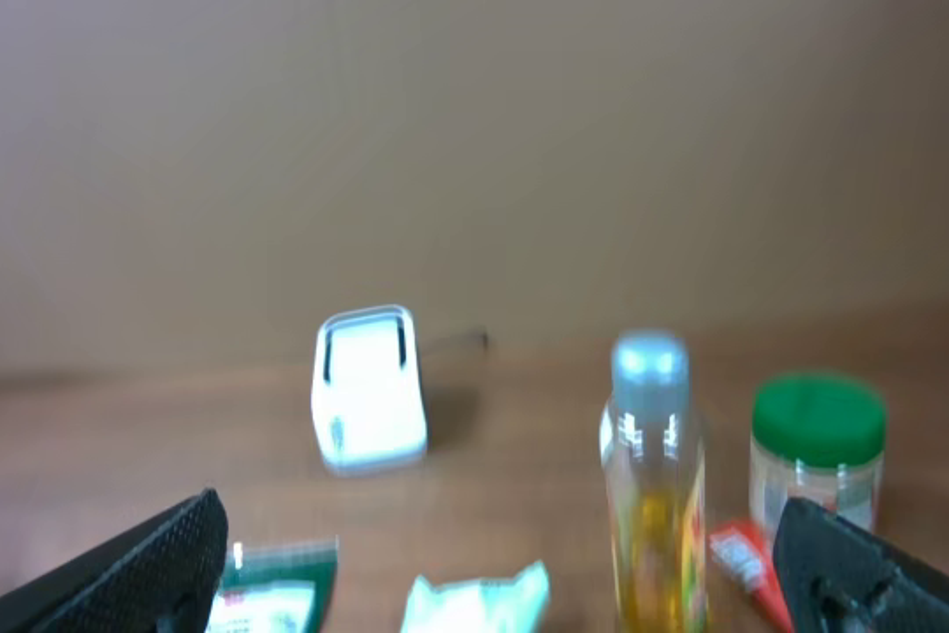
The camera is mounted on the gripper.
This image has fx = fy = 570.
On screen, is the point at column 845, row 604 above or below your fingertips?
The point at column 845, row 604 appears below the fingertips in the shot.
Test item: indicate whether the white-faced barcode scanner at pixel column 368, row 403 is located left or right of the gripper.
Left for the white-faced barcode scanner at pixel column 368, row 403.
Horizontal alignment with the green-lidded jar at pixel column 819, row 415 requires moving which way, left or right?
Right, I think.
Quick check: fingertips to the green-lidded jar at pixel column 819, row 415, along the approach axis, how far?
Approximately 7 in.
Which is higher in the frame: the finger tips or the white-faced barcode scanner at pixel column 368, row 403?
In the frame, the white-faced barcode scanner at pixel column 368, row 403 appears higher than the finger tips.
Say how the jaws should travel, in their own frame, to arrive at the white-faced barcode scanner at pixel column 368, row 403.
You'd move 4 in to the left, 7 in down and 12 in forward.
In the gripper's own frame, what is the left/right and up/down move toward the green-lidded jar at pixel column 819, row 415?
The alignment correction needed for the green-lidded jar at pixel column 819, row 415 in the gripper's own frame is 7 in to the right and 4 in down.
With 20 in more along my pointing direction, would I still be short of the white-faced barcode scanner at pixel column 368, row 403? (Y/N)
N.
